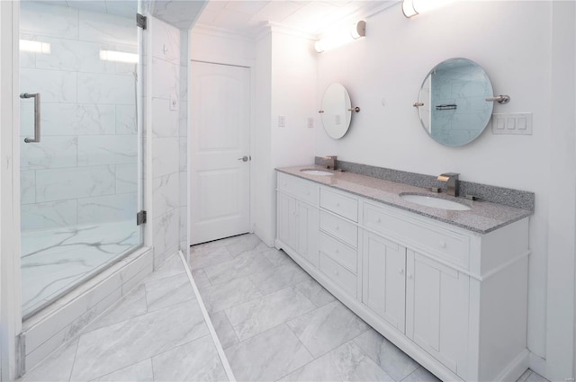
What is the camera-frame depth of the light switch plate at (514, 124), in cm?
160.5
